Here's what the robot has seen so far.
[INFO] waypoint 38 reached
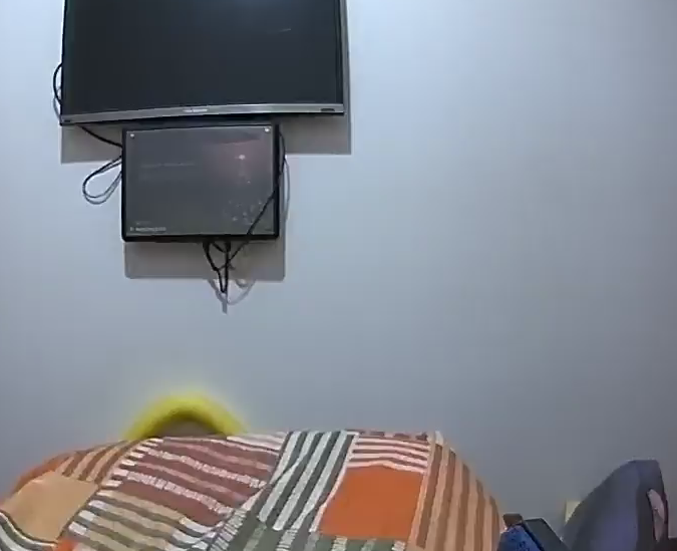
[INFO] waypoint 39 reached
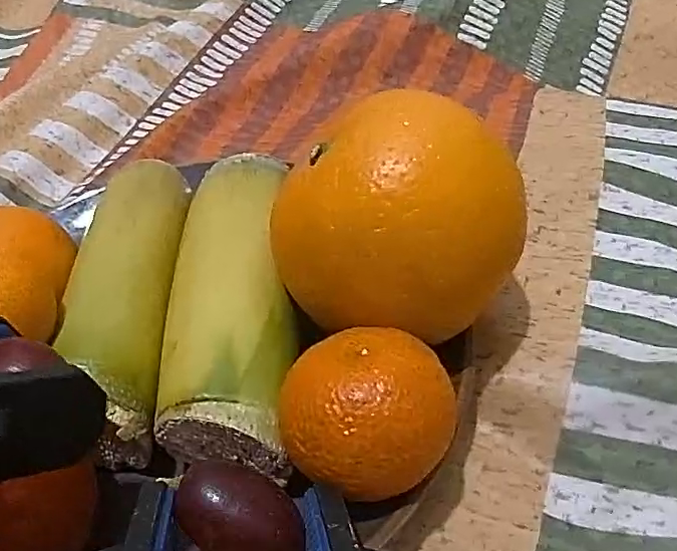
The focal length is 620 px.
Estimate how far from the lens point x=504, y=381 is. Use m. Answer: 0.16 m
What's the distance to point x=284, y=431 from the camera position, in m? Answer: 0.13 m
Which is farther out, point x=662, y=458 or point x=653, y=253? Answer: Point x=653, y=253
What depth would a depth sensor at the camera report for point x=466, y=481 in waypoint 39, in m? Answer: 0.15 m
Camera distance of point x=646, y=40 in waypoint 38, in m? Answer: 1.61 m
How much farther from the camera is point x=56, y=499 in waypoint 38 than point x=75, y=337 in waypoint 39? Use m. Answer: 0.53 m
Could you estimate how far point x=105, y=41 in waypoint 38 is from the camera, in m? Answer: 1.45 m
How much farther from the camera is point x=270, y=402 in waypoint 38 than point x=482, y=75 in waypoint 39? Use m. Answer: 1.27 m
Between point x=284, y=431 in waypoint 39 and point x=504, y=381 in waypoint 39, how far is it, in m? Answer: 0.06 m
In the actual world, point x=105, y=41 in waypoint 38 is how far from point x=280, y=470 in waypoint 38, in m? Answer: 1.19 m
